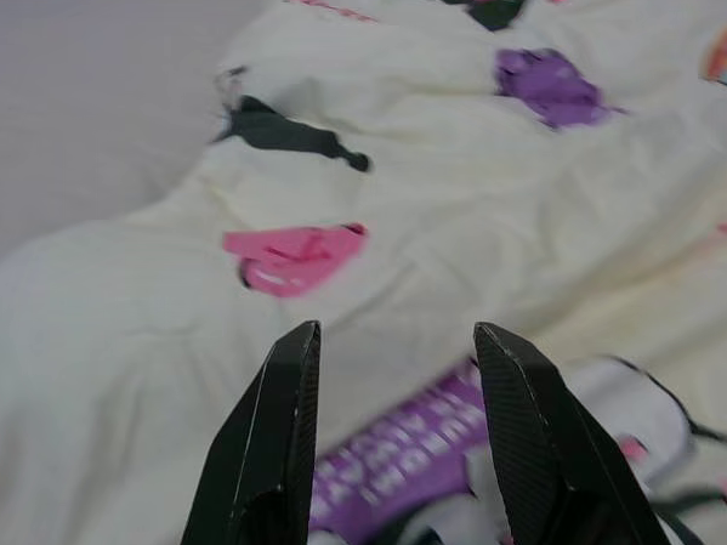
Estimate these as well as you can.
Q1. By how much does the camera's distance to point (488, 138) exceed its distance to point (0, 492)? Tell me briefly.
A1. Around 171 mm deeper.

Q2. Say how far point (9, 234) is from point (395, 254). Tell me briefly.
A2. Estimated: 306 mm.

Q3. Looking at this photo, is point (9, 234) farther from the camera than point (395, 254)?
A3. yes

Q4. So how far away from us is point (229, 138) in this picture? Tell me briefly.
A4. 352 mm from the camera.

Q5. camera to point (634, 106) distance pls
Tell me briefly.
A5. Roughly 376 mm.

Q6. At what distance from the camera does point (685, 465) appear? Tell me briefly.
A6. 179 mm.

